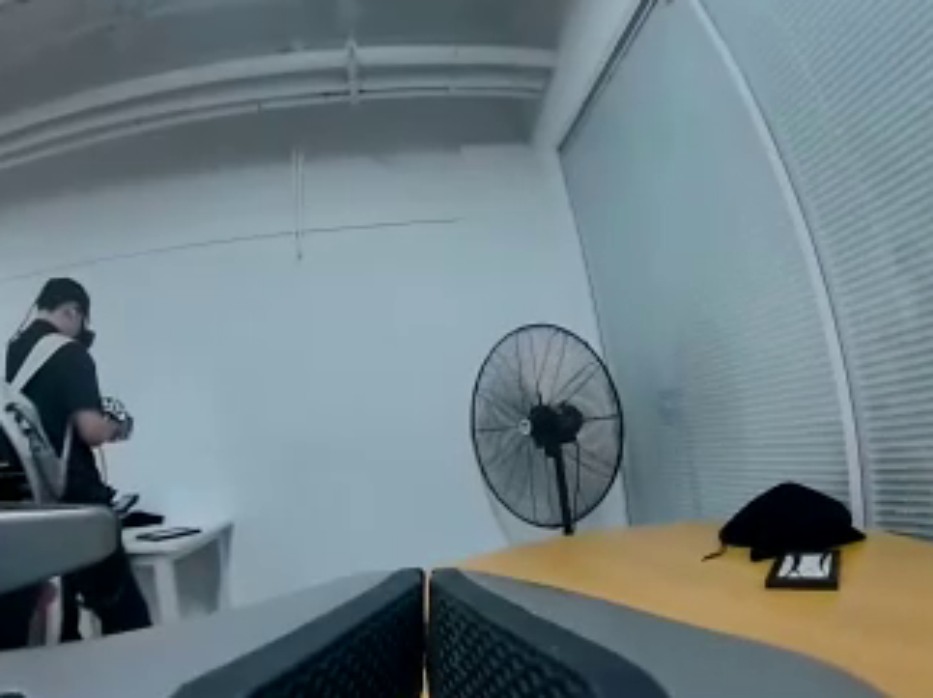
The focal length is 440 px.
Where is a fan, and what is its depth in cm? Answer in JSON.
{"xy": [543, 415], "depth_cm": 161.1}
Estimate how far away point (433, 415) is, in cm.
194.4
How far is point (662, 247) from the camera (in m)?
1.351
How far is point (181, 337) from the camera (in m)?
1.939
